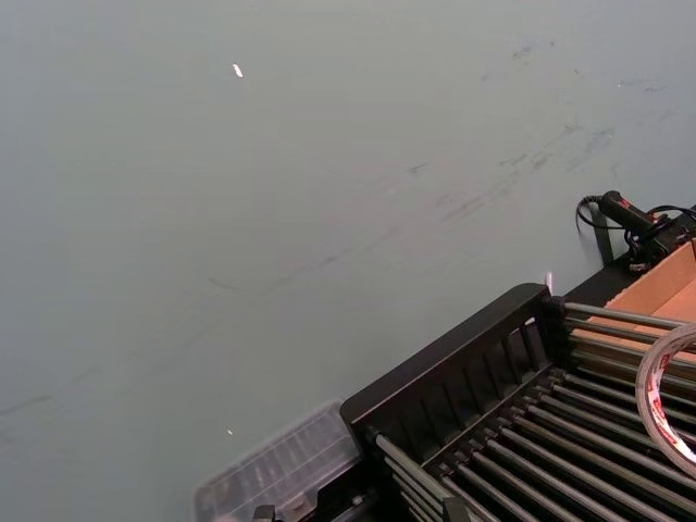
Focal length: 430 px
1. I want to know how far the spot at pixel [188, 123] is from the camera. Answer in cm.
34.9
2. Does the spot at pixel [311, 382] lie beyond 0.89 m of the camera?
No.
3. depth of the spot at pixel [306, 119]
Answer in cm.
38.8
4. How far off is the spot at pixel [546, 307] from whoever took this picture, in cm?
38.9
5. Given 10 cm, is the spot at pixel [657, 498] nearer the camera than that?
No.
